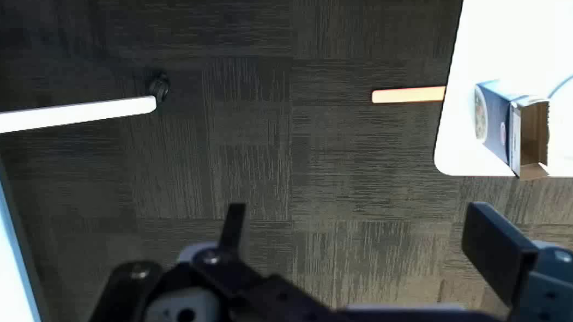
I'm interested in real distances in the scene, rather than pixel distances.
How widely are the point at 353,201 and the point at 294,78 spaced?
0.502m

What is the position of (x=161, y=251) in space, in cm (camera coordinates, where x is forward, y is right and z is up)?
(160.6, -50.9, -36.8)

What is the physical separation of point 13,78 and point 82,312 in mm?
1048

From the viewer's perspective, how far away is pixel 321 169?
4.711 ft

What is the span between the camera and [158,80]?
1.309 metres

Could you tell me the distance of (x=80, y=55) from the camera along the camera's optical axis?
1312mm

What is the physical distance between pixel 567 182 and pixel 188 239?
142.0 cm

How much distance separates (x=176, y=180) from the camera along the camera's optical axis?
1476mm

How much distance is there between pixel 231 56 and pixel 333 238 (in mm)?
774

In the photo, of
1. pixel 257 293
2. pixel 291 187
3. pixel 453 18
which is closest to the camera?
pixel 257 293

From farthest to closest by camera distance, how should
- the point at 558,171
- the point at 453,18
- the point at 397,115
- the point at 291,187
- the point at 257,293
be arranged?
the point at 291,187
the point at 397,115
the point at 453,18
the point at 558,171
the point at 257,293

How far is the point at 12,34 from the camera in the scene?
129.5 centimetres

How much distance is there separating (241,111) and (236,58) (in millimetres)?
177

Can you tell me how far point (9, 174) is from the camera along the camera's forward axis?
149.5 cm

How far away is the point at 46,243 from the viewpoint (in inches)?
63.73

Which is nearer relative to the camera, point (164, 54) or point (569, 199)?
point (164, 54)

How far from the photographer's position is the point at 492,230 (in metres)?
0.138

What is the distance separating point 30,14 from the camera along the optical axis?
1269 millimetres

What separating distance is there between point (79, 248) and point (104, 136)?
528 mm

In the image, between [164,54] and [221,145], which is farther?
[221,145]

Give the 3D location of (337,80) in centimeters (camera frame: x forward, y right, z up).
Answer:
(131.3, 16.6, 26.2)

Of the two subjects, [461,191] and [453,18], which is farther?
[461,191]

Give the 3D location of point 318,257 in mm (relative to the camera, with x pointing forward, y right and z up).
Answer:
(1580, 125, -384)
